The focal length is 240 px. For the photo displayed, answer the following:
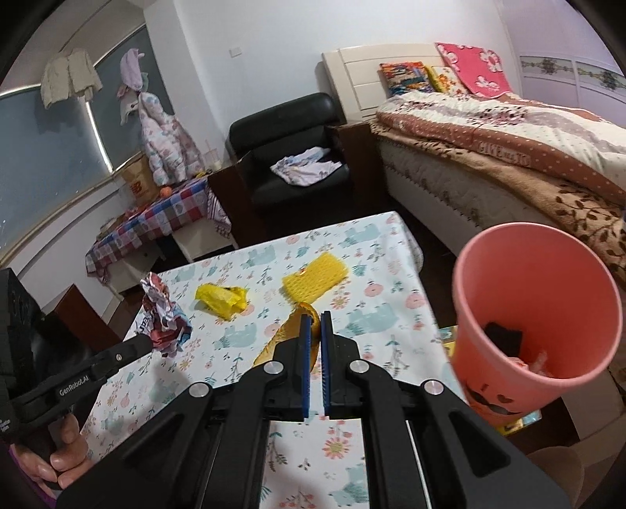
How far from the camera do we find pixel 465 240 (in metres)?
0.686

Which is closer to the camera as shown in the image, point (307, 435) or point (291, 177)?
point (307, 435)

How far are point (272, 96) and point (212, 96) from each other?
48.1 cm

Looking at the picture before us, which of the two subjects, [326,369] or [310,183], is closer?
[326,369]

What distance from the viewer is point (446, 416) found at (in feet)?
0.171

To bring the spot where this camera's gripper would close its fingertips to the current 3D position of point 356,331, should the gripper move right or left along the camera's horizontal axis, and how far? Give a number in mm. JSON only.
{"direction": "right", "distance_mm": 43}

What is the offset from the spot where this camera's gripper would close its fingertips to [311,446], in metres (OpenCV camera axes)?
(-0.003, 0.119, 0.026)

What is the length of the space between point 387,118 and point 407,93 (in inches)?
15.49

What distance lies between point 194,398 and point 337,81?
6.217 feet

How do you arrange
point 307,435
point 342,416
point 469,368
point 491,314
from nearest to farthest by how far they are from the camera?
point 342,416 < point 307,435 < point 469,368 < point 491,314

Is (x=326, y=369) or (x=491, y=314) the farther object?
(x=491, y=314)

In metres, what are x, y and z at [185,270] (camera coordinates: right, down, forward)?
(-0.269, 0.025, 0.453)

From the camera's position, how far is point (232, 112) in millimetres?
1547

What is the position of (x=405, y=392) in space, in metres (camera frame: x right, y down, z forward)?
(0.032, 0.048, 0.071)

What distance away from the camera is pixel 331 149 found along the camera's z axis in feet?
4.681

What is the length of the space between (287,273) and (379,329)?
0.173m

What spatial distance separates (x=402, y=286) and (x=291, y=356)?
206 millimetres

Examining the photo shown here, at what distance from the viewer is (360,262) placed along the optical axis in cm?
32.9

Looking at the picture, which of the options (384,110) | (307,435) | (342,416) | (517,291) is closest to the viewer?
(342,416)

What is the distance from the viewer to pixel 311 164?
1263 millimetres

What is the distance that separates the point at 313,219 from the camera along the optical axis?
1.307m

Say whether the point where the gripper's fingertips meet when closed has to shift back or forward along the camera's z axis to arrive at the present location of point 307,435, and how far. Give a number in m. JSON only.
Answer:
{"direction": "forward", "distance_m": 0.035}

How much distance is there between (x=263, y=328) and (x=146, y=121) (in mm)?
1723

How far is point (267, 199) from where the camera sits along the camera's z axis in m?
1.218

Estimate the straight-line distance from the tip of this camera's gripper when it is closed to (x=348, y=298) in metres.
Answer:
0.161

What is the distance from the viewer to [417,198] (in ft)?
3.151

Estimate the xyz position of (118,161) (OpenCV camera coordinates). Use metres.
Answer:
(-1.849, -0.918, 1.577)
